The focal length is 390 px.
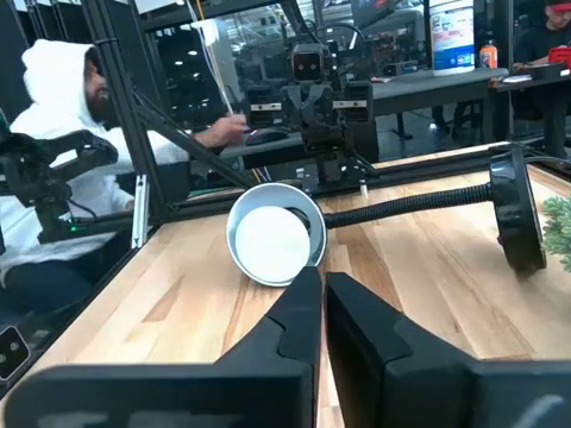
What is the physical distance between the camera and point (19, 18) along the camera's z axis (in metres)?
2.237

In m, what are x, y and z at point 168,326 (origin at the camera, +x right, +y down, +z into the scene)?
(-0.132, 0.127, 0.436)

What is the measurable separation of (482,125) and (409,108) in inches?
68.25

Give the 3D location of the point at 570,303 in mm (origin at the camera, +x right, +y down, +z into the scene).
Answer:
(259, 82, 344)

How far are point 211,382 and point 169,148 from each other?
2.637 feet

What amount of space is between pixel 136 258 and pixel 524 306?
0.553 m

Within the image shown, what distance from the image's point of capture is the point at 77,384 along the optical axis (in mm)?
35

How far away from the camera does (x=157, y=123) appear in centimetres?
72.0

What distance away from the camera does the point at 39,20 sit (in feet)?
7.720

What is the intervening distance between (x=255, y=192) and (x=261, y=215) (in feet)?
0.098

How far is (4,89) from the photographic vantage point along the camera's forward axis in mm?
2056

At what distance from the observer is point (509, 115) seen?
124.42 inches

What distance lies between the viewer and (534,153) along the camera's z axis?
70.8cm

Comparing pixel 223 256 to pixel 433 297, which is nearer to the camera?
pixel 433 297

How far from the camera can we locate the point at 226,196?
0.821 m

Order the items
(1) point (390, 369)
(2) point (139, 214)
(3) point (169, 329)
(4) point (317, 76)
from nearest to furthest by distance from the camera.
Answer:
(1) point (390, 369), (3) point (169, 329), (4) point (317, 76), (2) point (139, 214)

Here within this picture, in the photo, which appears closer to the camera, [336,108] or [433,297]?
[433,297]

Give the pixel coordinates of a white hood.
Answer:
[69, 108]
